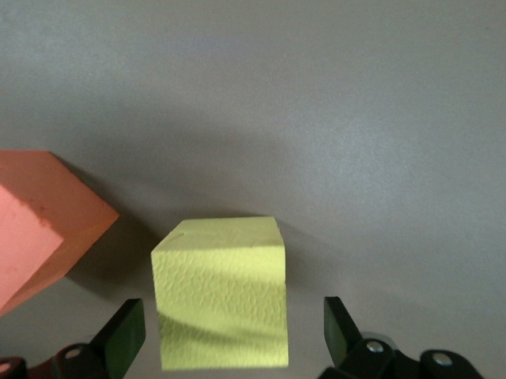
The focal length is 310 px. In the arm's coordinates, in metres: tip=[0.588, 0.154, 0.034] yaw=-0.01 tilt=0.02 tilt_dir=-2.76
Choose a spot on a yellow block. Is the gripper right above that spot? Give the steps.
Yellow block: pixel (220, 301)
Where the gripper would land: (234, 301)
Gap right in the picture ≈ -0.003 m
Gap up in the picture ≈ 0.016 m
Picture right, in the arm's axes = (cos(yaw), sin(yaw)) = (cos(-0.01), sin(-0.01)) = (1.000, -0.010)
Picture up, in the arm's axes = (-sin(yaw), cos(yaw)) = (0.010, 1.000)
Move = gap right × picture right + gap up × picture up = -0.003 × (1.000, -0.010) + 0.016 × (0.010, 1.000) = (-0.003, 0.016) m
Target = tip + move = (0.588, 0.154) + (-0.003, 0.016) = (0.585, 0.170) m
Length of the move = √((-0.003)² + 0.016²) = 0.016 m
Lined up (within 0.02 m)? 0.016 < 0.02, so yes
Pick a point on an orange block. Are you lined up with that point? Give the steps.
Orange block: pixel (32, 237)
Where the gripper would land: (234, 301)
Gap right in the picture ≈ -0.091 m
Gap up in the picture ≈ 0.042 m
Picture right, in the arm's axes = (cos(yaw), sin(yaw)) = (cos(-0.01), sin(-0.01)) = (1.000, -0.010)
Picture up, in the arm's axes = (-sin(yaw), cos(yaw)) = (0.010, 1.000)
Move = gap right × picture right + gap up × picture up = -0.091 × (1.000, -0.010) + 0.042 × (0.010, 1.000) = (-0.091, 0.043) m
Target = tip + move = (0.588, 0.154) + (-0.091, 0.043) = (0.497, 0.197) m
Length of the move = √((-0.091)² + 0.043²) = 0.101 m
Lined up (within 0.02 m)? 0.101 ≥ 0.02, so no
